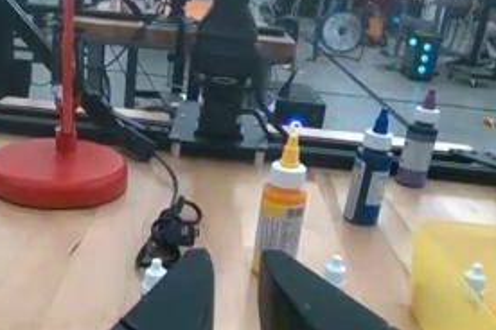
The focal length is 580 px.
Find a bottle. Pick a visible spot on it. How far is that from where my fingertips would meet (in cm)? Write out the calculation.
Where the fingertips would meet: pixel (238, 297), depth ≈ 10.9 cm
Bottle: pixel (283, 192), depth ≈ 45.0 cm
Forward = object depth − fingertip depth = 45.0 − 10.9 = 34.1 cm
Right of the fingertips ≈ 6.7 cm
Down from the fingertips ≈ -2.2 cm
Straight-line distance = √(forward² + right² + down²) = √(34.1² + 6.7² + (-2.2)²) = 34.8 cm
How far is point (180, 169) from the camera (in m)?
0.720
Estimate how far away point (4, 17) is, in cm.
76.9
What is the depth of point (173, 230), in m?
0.529
